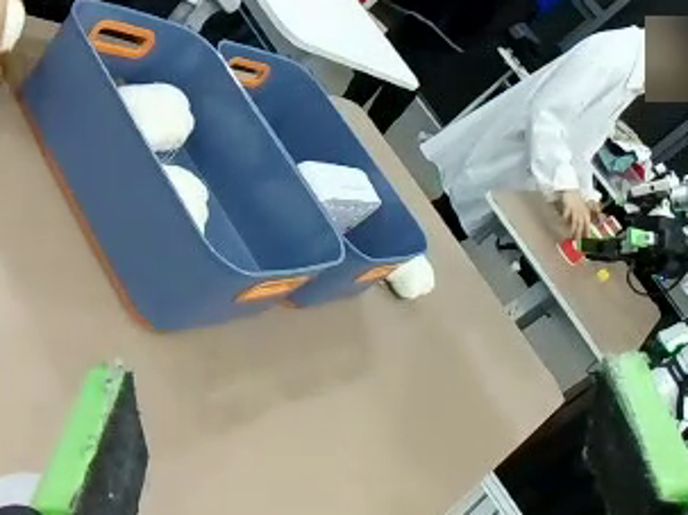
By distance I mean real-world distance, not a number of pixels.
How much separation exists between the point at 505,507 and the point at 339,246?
605mm

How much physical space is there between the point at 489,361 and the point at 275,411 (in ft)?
1.472

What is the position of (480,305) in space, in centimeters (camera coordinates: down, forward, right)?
(6.9, 114.4, 19.0)

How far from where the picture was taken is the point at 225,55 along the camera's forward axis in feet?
2.730

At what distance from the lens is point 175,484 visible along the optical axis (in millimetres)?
531

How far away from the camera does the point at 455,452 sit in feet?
2.714

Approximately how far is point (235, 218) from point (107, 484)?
664 millimetres

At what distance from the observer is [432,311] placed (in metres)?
1.006

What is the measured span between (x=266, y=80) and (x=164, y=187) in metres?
0.403

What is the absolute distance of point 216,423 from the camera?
23.63 inches

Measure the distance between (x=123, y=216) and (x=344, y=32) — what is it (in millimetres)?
1238

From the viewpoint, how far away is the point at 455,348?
99.6cm

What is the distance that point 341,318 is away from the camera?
834mm

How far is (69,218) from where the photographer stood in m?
0.611

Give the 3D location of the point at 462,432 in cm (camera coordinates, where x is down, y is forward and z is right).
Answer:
(18.8, 86.3, 12.4)

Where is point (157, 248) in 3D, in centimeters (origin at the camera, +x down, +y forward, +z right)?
(-0.5, 57.9, -13.3)

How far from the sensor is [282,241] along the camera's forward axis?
0.763 meters

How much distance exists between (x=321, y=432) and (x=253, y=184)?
0.242m
